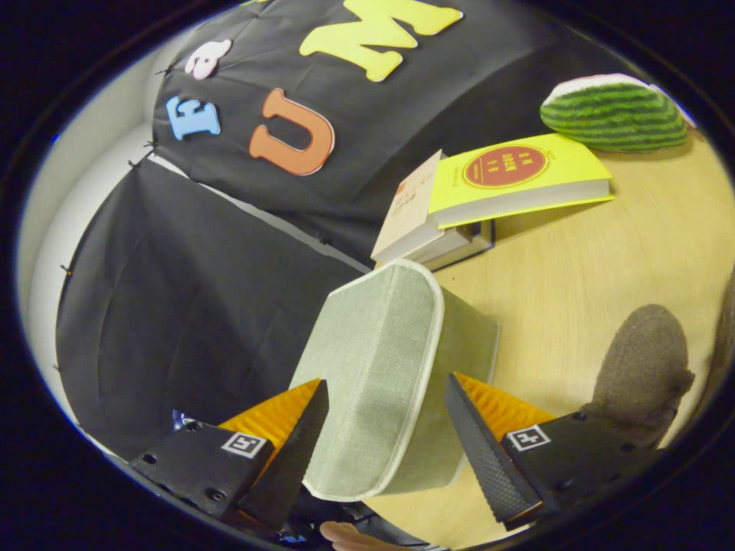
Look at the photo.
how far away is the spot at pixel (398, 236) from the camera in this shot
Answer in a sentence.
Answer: The spot at pixel (398, 236) sits about 43.4 cm away.
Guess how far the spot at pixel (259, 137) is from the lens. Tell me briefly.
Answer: 72.0 cm.
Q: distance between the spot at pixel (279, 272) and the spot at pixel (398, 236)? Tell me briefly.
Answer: Best guess: 70.8 cm.
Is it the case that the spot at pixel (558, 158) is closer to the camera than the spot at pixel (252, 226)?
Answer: yep
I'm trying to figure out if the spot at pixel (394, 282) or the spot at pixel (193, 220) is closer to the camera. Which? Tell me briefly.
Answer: Looks like the spot at pixel (394, 282).
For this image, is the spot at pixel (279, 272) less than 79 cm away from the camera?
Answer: nope
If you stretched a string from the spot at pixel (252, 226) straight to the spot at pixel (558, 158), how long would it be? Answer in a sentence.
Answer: My estimate is 107.6 cm.
